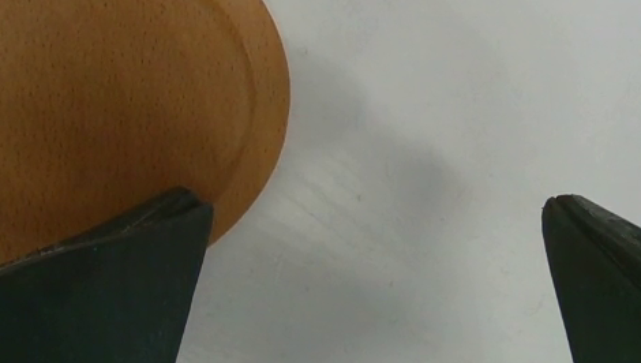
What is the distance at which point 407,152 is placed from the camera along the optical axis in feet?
0.614

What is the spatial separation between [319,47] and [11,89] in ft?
0.247

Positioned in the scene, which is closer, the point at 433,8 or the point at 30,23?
the point at 30,23

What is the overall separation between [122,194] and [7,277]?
5.8 centimetres

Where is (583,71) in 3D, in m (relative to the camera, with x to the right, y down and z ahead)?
(0.100, -0.042, 0.214)

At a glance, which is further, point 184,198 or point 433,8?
point 433,8

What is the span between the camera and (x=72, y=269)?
9.4cm

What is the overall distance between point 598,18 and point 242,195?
150 mm

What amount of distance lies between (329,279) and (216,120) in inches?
2.53

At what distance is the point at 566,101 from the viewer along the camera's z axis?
0.703 ft

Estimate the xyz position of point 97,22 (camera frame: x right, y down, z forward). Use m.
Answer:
(-0.049, -0.035, 0.134)

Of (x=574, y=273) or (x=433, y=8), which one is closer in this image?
(x=574, y=273)

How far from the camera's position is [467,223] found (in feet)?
0.678

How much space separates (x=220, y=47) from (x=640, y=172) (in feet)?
0.635

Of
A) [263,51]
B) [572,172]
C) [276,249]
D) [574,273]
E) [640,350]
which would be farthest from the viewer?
[572,172]

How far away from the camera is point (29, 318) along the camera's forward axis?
0.079 meters

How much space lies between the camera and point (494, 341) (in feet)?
0.754

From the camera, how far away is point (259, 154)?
15.9cm

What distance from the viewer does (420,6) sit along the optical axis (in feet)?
0.573

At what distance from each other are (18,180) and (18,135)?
10mm

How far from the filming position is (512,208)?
0.706 feet

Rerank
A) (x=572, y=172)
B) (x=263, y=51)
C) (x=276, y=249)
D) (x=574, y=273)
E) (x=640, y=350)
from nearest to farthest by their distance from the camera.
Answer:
(x=640, y=350) → (x=574, y=273) → (x=263, y=51) → (x=276, y=249) → (x=572, y=172)

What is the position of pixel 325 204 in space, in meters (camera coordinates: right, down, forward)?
(0.002, 0.006, 0.179)
